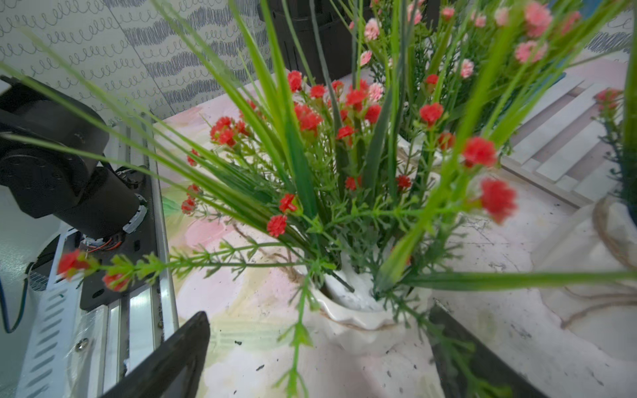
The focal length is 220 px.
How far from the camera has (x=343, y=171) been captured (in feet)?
0.325

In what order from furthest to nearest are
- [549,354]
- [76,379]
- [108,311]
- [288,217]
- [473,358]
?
[108,311]
[76,379]
[549,354]
[288,217]
[473,358]

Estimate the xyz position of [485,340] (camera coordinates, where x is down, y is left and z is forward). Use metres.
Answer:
(0.101, -0.127, 0.165)

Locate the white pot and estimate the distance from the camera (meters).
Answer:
(358, 310), 0.123 meters

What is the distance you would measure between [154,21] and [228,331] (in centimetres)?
52.0

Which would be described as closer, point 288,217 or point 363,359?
point 288,217

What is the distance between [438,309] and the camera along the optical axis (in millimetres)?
88

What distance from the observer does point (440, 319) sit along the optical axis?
85mm

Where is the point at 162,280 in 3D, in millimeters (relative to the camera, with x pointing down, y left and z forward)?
(82, 158, 230)

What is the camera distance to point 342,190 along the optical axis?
0.101 m

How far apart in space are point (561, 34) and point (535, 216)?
0.174 metres

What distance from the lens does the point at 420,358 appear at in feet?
0.538

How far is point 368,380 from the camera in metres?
0.160

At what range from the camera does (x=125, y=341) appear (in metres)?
0.199

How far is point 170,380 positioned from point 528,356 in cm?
22.0

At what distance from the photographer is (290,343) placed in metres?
0.174

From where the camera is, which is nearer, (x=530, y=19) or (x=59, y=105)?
(x=530, y=19)

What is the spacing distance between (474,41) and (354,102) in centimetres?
9.6
